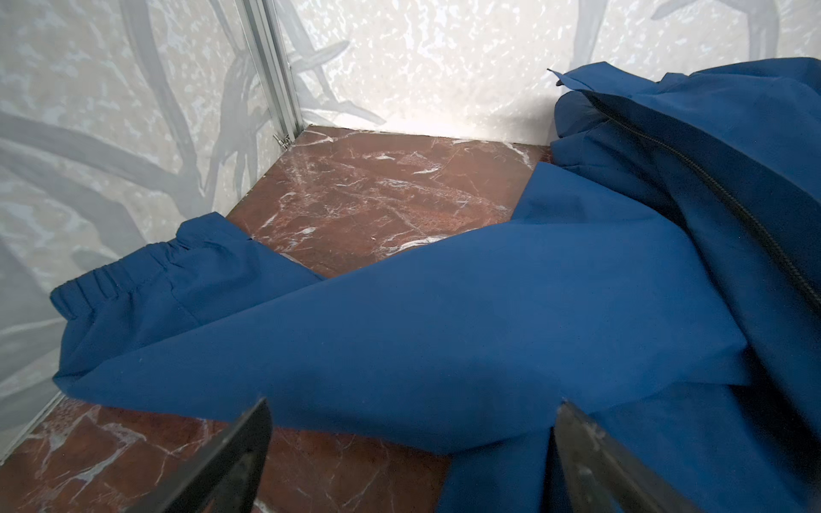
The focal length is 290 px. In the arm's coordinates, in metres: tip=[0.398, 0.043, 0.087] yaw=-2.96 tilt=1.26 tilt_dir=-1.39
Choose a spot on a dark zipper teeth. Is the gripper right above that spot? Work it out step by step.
Dark zipper teeth: pixel (745, 216)
Going straight down, the gripper lands at: (409, 476)
Offset right in the picture ≈ 0.182 m
Offset up in the picture ≈ 0.091 m
Picture right, in the arm's axes = (cos(yaw), sin(yaw)) = (cos(-2.96), sin(-2.96)) = (-0.984, -0.181)
Picture up, in the arm's axes = (-sin(yaw), cos(yaw)) = (0.181, -0.984)
Move = offset right * picture right + offset up * picture up = 0.182 * (-0.984, -0.181) + 0.091 * (0.181, -0.984) = (-0.163, -0.122) m
Goal = tip + move = (0.398, 0.043) + (-0.163, -0.122) = (0.235, -0.079) m
Distance to move = sqrt((-0.163)^2 + (-0.122)^2) = 0.204 m
Lined up (within 0.02 m)? 0.204 >= 0.02, so no
